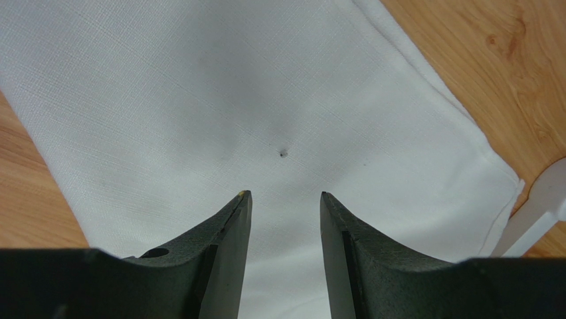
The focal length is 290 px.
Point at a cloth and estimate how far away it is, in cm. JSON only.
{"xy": [165, 92], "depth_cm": 14.3}
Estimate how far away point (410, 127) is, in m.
0.194
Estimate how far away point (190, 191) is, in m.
0.174
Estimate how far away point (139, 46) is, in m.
0.131
